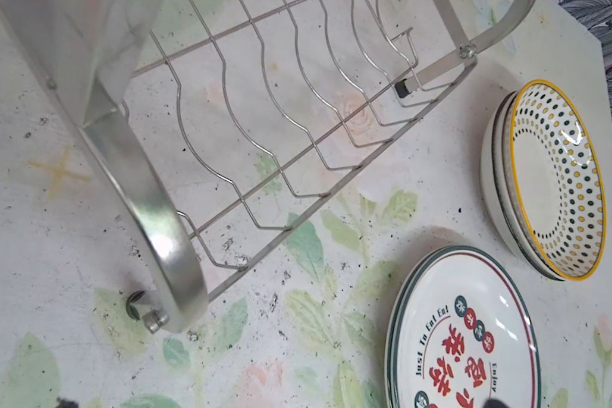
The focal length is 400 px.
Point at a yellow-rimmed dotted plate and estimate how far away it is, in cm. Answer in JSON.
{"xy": [556, 175], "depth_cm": 48.8}
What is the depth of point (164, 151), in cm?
26.3
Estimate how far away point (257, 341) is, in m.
0.275
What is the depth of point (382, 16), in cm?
40.5
